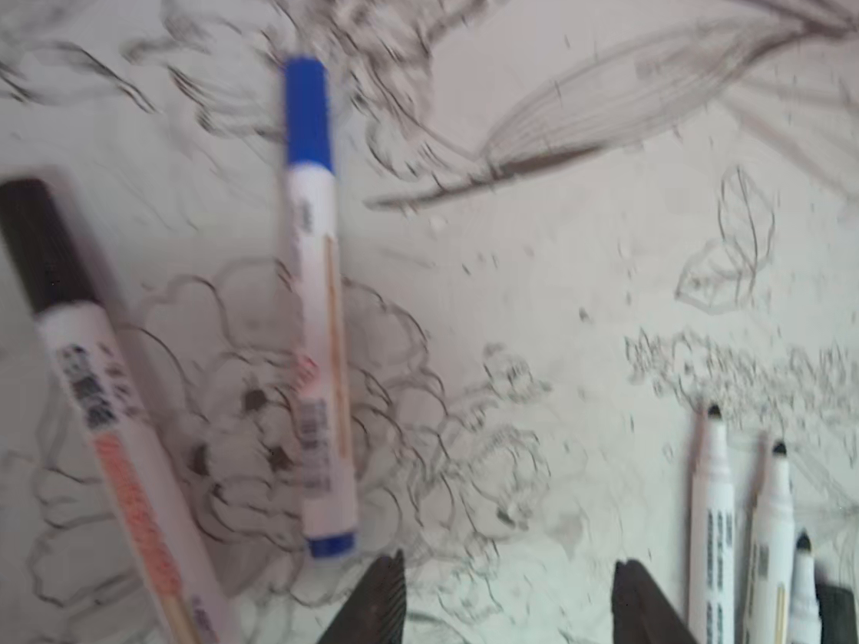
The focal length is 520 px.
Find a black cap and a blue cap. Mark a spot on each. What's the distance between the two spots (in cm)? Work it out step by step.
Black cap: at (26, 216), depth ≈ 13.1 cm
Blue cap: at (308, 137), depth ≈ 15.6 cm
Offset across the image ≈ 6.7 cm
Depth offset = 15.6 − 13.1 = 2.5 cm
Total distance = √(offset across the image² + depth offset²) = √(6.7² + 2.5²) = 7.2 cm
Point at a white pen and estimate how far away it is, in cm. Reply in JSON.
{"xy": [712, 494], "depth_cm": 17.7}
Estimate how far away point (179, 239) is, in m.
0.151
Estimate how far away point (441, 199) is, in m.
0.178
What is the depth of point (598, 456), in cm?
17.7
